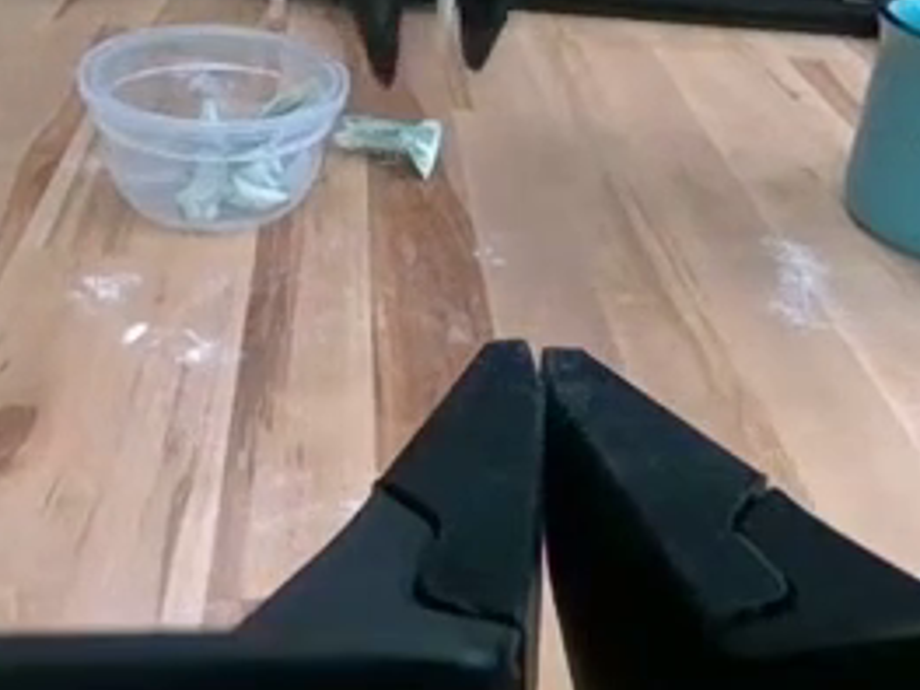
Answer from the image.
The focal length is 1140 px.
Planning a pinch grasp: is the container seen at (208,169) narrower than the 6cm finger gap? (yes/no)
No
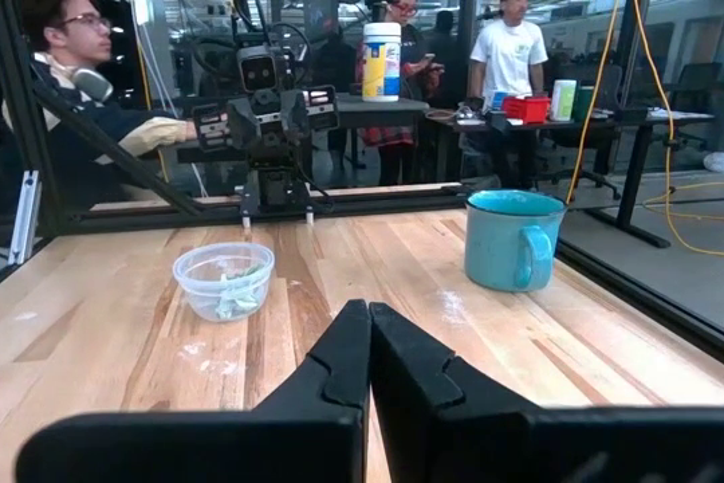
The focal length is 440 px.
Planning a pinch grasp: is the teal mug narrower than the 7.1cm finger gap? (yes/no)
No
